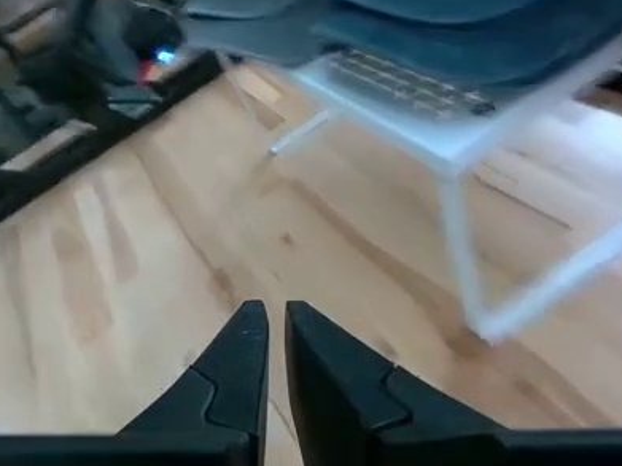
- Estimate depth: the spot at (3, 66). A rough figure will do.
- Approximately 149 cm.
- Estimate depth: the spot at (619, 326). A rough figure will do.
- Approximately 33 cm.
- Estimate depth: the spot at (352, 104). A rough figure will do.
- Approximately 28 cm.
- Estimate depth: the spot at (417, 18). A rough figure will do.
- Approximately 22 cm.
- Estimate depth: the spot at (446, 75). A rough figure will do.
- Approximately 22 cm.
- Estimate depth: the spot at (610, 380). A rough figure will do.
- Approximately 31 cm.
